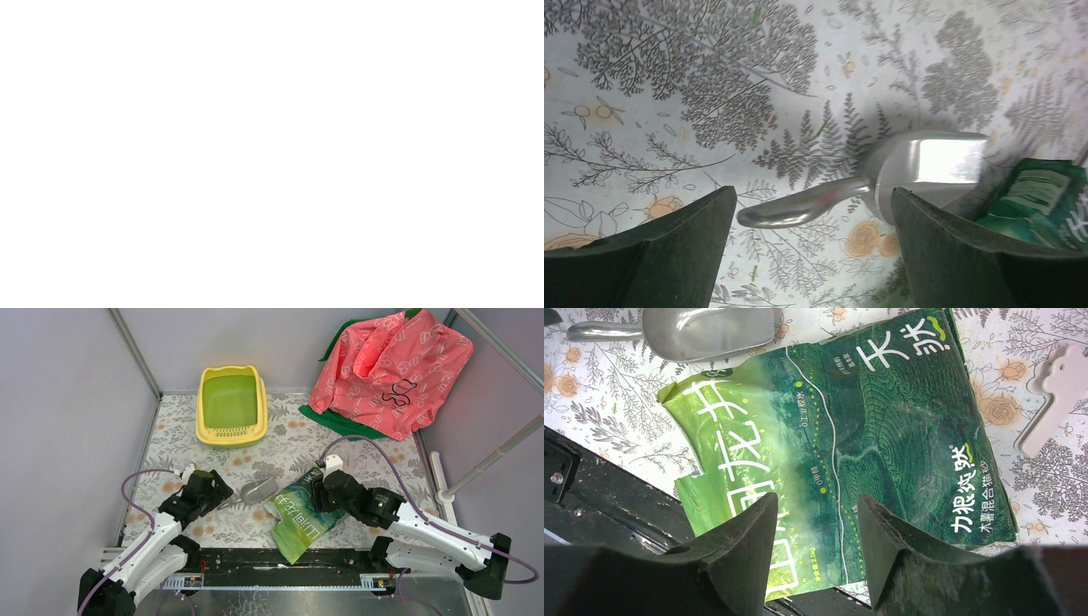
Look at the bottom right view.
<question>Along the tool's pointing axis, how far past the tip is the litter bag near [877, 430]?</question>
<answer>approximately 7.0 cm</answer>
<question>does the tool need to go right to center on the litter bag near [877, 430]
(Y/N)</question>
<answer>Y</answer>
